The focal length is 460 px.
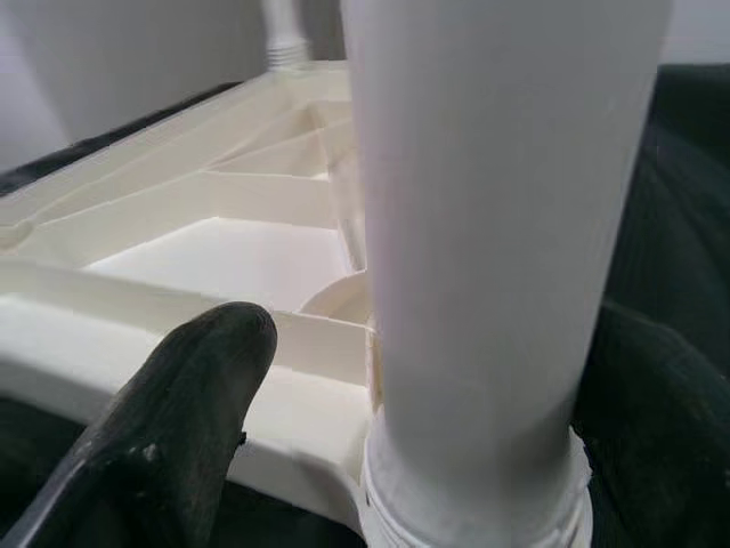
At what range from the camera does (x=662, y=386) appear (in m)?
0.064

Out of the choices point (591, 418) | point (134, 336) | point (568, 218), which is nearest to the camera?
point (568, 218)

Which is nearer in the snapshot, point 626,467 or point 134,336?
point 626,467

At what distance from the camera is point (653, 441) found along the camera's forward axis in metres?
0.064

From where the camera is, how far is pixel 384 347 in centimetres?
7.6

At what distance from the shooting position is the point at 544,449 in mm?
73

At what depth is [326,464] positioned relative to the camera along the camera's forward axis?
105 mm

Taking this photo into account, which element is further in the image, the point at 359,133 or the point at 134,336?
the point at 134,336

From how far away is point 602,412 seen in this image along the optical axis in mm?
72

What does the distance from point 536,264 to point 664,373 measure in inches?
1.11

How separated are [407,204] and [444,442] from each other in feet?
0.130

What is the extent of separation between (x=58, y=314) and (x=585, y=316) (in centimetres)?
17.9

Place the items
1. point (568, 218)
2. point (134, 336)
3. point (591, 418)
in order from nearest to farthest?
point (568, 218), point (591, 418), point (134, 336)

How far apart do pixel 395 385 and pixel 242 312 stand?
0.103 feet

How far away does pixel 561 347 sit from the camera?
0.202 feet

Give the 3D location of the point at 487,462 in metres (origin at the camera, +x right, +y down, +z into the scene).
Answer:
(0.019, 0.030, 0.072)

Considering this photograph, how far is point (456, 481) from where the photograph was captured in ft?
0.246

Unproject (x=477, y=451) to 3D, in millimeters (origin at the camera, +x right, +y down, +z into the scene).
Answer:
(17, 28, 71)

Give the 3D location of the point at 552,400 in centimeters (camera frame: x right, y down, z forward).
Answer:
(2.7, 1.9, 6.7)

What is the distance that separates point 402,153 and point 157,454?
47 mm

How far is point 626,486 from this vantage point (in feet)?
0.214

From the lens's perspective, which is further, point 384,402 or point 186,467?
point 384,402

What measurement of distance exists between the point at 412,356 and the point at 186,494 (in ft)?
0.116
